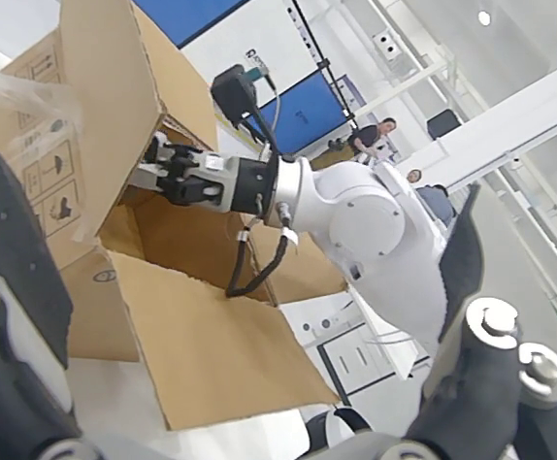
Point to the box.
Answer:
(211,345)

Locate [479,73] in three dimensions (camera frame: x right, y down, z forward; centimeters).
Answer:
(293.3, -227.8, 670.9)

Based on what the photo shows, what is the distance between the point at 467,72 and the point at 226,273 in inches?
285.69

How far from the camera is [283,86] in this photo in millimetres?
4366

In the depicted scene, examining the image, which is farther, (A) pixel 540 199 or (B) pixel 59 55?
(A) pixel 540 199

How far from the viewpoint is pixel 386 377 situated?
320.7 cm

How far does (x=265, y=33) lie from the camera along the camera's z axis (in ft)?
11.819

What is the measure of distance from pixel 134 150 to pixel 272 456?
0.601m

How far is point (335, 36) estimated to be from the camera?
21.998ft

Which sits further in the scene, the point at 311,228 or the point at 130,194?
the point at 130,194

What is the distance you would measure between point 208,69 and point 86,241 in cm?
371.5

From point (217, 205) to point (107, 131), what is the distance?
0.177 m

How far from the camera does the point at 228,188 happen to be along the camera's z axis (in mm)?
437

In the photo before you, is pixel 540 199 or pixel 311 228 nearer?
pixel 311 228

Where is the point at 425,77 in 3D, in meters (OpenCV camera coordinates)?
(2.194, -2.273, 6.839)

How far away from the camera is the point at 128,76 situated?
0.866 ft

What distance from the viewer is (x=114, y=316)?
37.6 cm

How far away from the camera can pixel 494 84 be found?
6.629 metres
